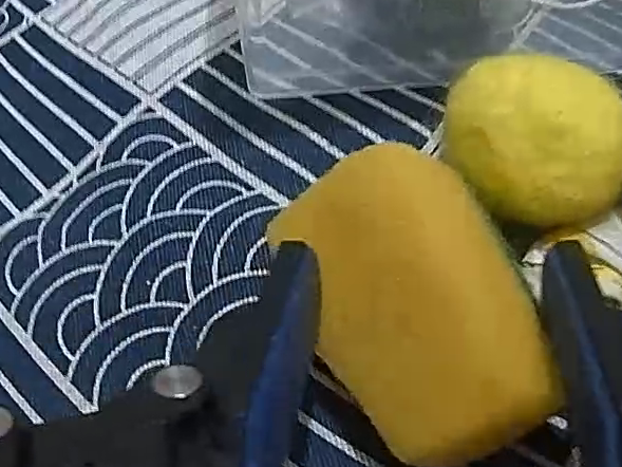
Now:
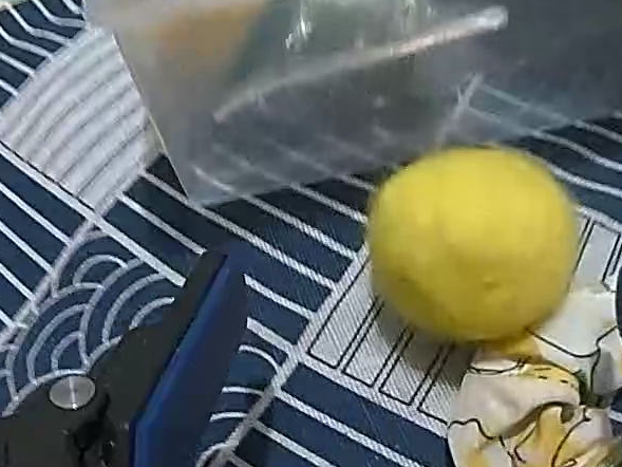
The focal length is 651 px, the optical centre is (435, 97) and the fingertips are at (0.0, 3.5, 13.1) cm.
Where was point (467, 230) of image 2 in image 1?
[547, 117]
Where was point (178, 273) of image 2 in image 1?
[233, 159]
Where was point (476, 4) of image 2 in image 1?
out of view
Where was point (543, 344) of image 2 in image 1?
[598, 244]
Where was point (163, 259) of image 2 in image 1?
[217, 144]
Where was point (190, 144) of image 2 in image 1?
[256, 40]
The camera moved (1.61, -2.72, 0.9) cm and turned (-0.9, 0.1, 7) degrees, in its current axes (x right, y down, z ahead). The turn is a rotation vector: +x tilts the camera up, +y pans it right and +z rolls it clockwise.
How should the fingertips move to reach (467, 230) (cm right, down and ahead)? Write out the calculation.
In image 1: (547, 117)
Lens distortion: small
Corrected for the turn = (547, 117) rotated by (0.9, -0.1, -7) degrees = (547, 93)
Disparity in y = 93 - 230 = -137 px
Pixels from centre = 93 - 97 = -4 px
Depth = (focal length · move down - pixels from centre · move ahead) / disparity = (651 · (-2.72) - (-4) · 0.9) / (-137) = (-1770.72 - (-3.6)) / (-137) = -1767.12 / (-137) = 12.9 cm
Right of the camera = (x - centre x) · depth / focal length = (467 - 435) · 12.9 / 651 = 0.6 cm
Down from the camera = (y - centre y) · depth / focal length = (230 - 97) · 12.9 / 651 = 2.6 cm
Offset = (right, down, depth) - fingertips = (0.6, 2.6, 12.9) - (0.0, 3.5, 13.1) = (0.6, -0.9, -0.2) cm
Is that point where the fingertips would close? yes
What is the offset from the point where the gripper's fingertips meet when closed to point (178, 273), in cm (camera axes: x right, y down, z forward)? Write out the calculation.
In image 1: (233, 159)
Lens distortion: too large to triangulate
Depth ≈ 16.3 cm
Right of the camera ≈ -7.0 cm
Down from the camera ≈ 4.8 cm
Offset = (right, down, depth) - fingertips = (-7.0, 4.8, 16.3) - (0.0, 3.5, 13.1) = (-7.0, 1.3, 3.2) cm
Is that point where the fingertips would close? no
